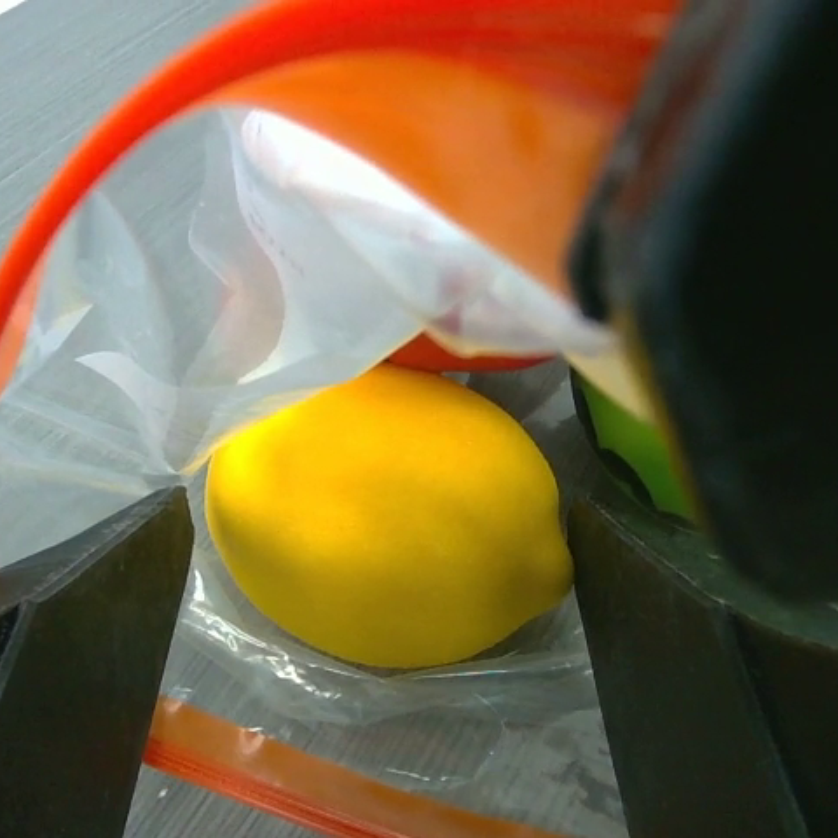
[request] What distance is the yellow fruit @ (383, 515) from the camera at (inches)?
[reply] The yellow fruit @ (383, 515) appears at a camera distance of 5.7 in.
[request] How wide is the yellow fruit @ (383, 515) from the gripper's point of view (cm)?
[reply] Measured across, the yellow fruit @ (383, 515) comes to 7.4 cm.
